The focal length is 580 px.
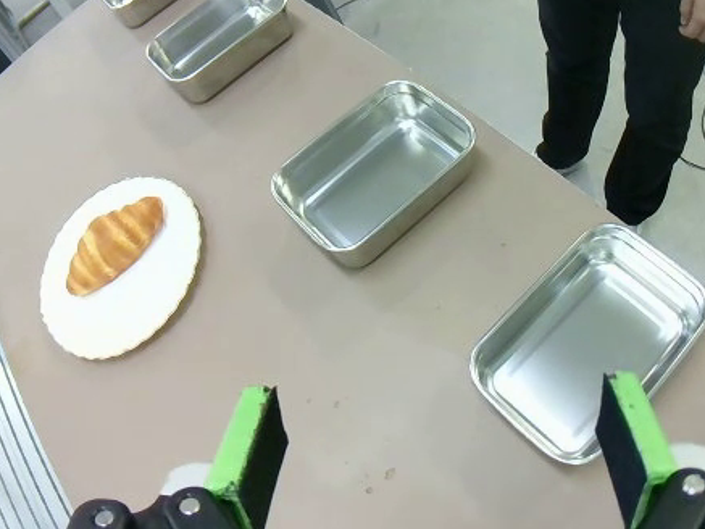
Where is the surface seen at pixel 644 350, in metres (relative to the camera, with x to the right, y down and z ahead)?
(0.249, 0.077, 0.452)

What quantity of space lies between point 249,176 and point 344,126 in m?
0.133

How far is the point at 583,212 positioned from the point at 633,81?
0.647 meters

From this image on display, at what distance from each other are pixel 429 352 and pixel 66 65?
30.21 inches

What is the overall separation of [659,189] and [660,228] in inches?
7.53

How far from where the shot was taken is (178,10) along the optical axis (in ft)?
2.734

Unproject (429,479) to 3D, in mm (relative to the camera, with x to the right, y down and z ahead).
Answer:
(61, 178, 455)

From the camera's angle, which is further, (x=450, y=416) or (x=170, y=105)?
(x=170, y=105)

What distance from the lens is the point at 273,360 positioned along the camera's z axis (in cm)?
53.9

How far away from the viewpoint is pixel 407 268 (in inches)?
21.48

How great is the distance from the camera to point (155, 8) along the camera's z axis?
0.837 metres

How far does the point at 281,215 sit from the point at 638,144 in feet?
2.907

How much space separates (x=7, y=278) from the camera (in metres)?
0.682

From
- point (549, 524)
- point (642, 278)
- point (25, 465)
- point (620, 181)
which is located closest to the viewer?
point (549, 524)

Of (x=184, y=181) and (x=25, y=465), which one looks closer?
(x=184, y=181)

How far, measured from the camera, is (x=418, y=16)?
204.1cm

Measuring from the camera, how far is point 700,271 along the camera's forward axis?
1316 mm

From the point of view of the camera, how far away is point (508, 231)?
0.534 metres

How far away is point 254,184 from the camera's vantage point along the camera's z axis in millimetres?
637

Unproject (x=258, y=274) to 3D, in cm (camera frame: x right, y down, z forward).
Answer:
(-9.5, 1.1, 58.4)

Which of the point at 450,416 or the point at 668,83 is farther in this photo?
the point at 668,83

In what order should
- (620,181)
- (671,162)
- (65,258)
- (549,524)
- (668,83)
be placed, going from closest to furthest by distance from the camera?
(549,524) → (65,258) → (668,83) → (671,162) → (620,181)

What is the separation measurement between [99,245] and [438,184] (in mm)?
376
